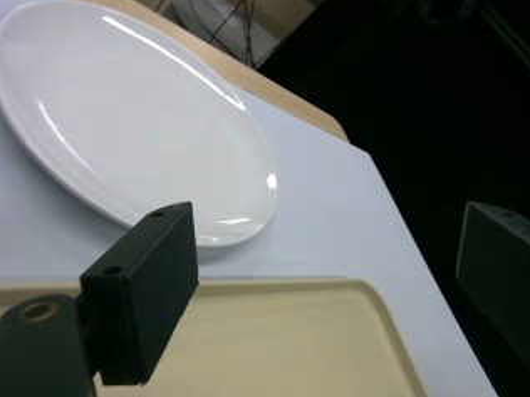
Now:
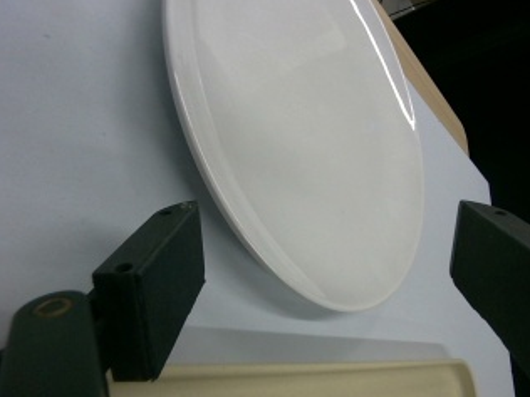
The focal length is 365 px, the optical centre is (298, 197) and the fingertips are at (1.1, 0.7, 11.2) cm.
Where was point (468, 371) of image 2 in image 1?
[371, 287]
